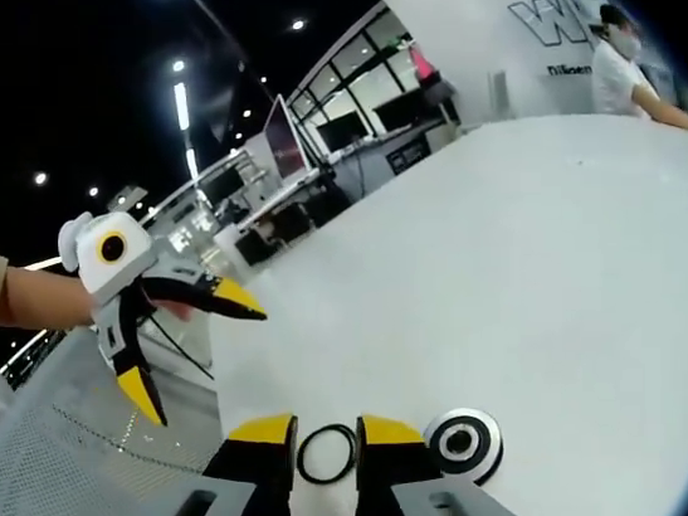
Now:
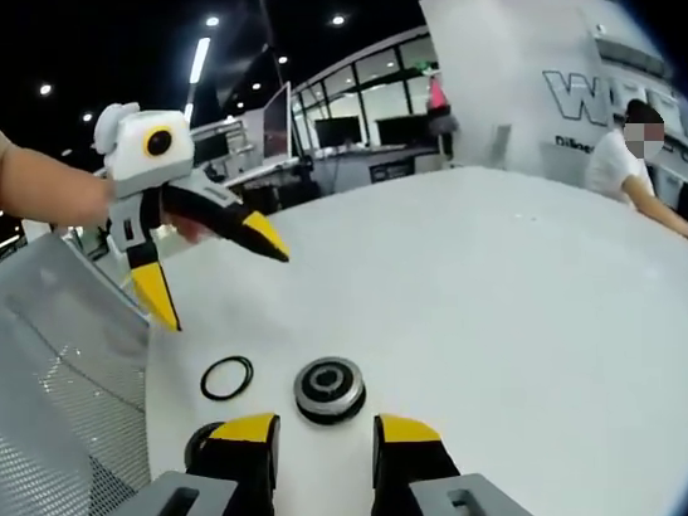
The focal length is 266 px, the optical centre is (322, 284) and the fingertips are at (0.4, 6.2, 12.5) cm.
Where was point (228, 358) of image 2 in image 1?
[322, 428]
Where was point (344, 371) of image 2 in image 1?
[477, 429]
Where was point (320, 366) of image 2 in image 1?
[447, 427]
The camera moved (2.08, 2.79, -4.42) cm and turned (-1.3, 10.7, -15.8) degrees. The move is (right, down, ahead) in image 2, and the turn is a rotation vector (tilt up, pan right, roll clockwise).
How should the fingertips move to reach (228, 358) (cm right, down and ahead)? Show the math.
Same point in image 1: (322, 428)
Lens distortion: too large to triangulate
Estimated depth ≈ 21.0 cm
Right of the camera ≈ -8.0 cm
Down from the camera ≈ 6.3 cm
From the fingertips = (right, down, depth) − fingertips = (-8.0, 6.3, 21.0) − (0.4, 6.2, 12.5) = (-8.4, 0.1, 8.5) cm
Between the fingers? no
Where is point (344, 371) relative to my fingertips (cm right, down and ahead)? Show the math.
Same point in image 1: (477, 429)
Lens distortion: too large to triangulate
Estimated depth ≈ 15.5 cm
Right of the camera ≈ 1.3 cm
Down from the camera ≈ 5.3 cm
From the fingertips = (right, down, depth) − fingertips = (1.3, 5.3, 15.5) − (0.4, 6.2, 12.5) = (0.9, -0.9, 3.0) cm
Between the fingers? no
